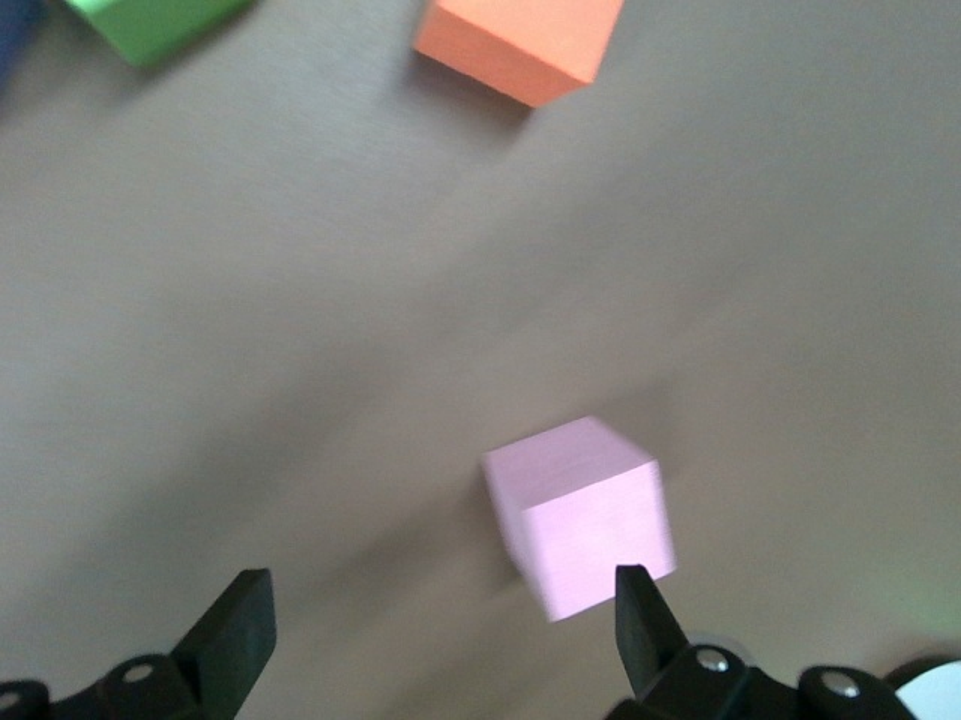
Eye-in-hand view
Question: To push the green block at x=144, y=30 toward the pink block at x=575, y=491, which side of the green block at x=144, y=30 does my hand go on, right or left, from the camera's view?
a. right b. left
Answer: b. left

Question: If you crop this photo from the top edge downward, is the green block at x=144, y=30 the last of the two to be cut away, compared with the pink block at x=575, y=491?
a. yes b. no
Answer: b. no

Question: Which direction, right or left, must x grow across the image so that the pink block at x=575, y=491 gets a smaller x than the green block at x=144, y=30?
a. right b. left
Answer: b. left

